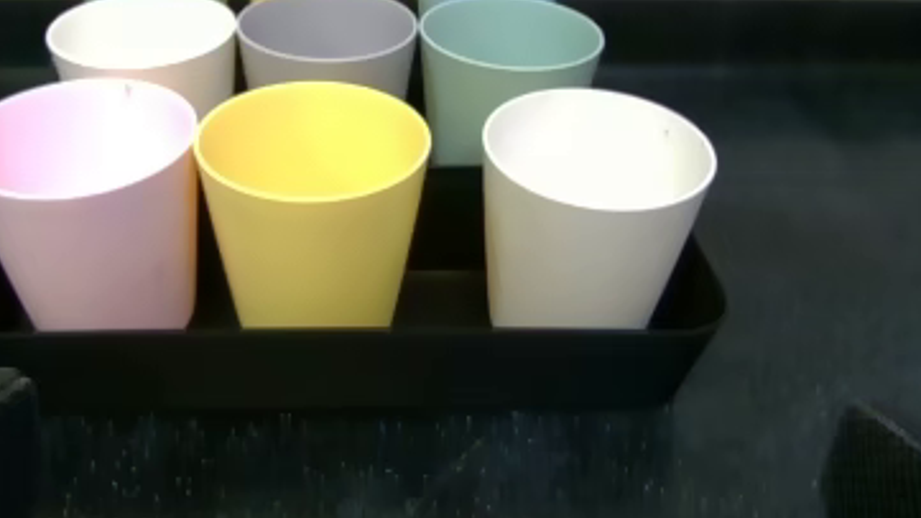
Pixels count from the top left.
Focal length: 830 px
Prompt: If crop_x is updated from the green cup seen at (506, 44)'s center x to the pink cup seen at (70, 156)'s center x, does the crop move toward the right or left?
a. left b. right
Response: a. left

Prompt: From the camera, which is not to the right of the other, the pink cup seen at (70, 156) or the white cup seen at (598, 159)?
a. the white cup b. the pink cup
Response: b. the pink cup

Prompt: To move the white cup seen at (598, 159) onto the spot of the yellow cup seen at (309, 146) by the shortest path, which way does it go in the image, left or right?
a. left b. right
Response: a. left

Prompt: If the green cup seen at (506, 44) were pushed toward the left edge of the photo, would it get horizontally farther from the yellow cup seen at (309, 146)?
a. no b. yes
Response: a. no

